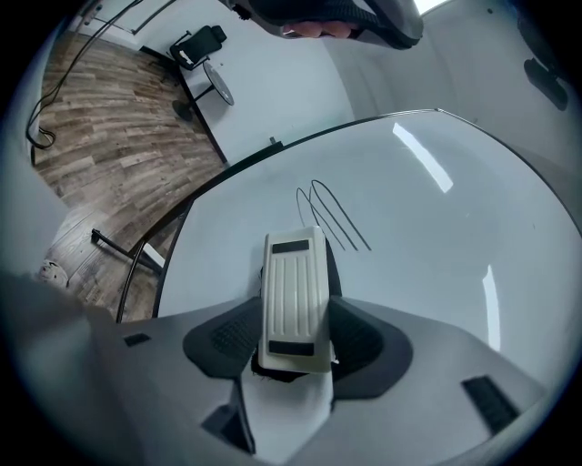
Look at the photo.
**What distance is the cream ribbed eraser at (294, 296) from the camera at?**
9.4 centimetres or so.

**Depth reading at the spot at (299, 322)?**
I'd estimate 8.6 centimetres.

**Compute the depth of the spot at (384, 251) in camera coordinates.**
The depth is 11.3 centimetres.

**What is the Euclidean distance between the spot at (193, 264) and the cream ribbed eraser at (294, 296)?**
Looks like 20.1 centimetres.

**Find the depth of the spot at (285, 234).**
11.1 centimetres.

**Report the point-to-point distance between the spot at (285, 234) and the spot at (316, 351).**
roughly 8.9 centimetres

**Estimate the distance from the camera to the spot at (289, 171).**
Its depth is about 24.2 centimetres.

